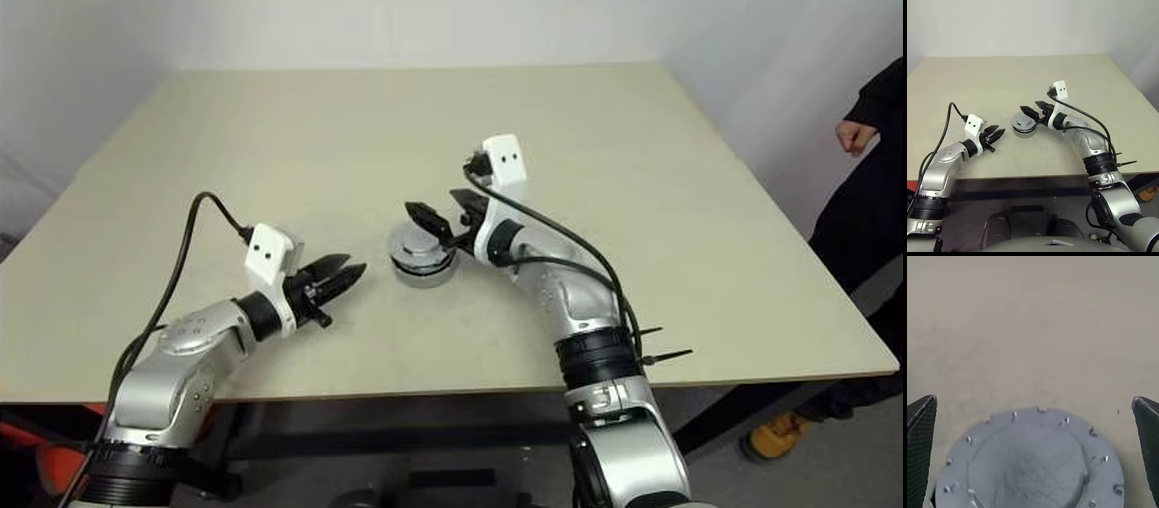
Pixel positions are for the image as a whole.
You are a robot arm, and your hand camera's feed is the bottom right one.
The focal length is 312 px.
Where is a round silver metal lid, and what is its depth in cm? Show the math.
Location: (1030, 484)
Edges: (937, 478), (1124, 478)
Apparent size = 1124 - 937 = 187 px
Physical size ≈ 7.5 cm
Depth = focal length * physical size / apparent size = 312 * 7.5 / 187 = 12.5 cm
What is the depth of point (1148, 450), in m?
0.092
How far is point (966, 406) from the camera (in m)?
0.215
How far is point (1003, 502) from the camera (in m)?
0.114
